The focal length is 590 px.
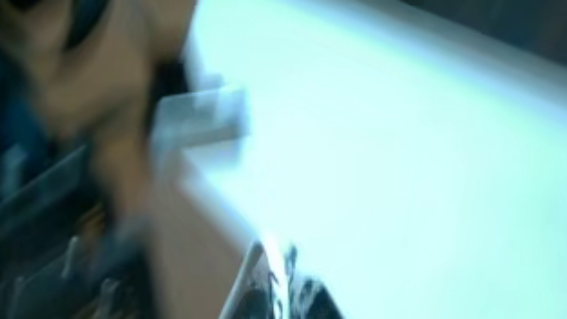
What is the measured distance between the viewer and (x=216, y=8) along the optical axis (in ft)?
3.246

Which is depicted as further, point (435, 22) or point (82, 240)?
point (435, 22)

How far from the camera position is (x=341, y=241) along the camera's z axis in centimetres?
75.8

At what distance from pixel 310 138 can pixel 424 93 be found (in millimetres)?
189

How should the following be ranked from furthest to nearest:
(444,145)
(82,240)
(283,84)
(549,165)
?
(283,84), (444,145), (549,165), (82,240)

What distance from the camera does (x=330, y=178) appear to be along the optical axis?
777mm

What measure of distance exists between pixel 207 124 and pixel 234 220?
0.648m

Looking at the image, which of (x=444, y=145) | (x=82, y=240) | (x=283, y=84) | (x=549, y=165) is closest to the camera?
(x=82, y=240)

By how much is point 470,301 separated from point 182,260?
1.147 ft

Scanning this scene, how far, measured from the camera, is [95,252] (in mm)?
197

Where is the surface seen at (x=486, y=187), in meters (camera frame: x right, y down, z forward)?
(0.209, 0.028, 0.611)

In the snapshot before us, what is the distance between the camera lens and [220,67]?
38.28 inches

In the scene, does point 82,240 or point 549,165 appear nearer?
point 82,240

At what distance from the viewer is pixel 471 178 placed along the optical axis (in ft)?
2.046

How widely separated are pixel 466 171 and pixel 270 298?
0.574 meters

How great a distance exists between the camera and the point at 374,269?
0.718m

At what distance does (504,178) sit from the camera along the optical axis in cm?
59.8

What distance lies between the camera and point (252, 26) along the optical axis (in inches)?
35.80

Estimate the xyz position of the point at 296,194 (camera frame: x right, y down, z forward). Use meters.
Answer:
(0.017, 0.048, 0.825)

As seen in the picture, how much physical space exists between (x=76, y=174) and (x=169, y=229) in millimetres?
614

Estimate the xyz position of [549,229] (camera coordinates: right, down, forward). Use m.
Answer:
(0.251, 0.065, 0.563)

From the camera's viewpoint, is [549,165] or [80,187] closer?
[80,187]

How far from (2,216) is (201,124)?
8.7cm
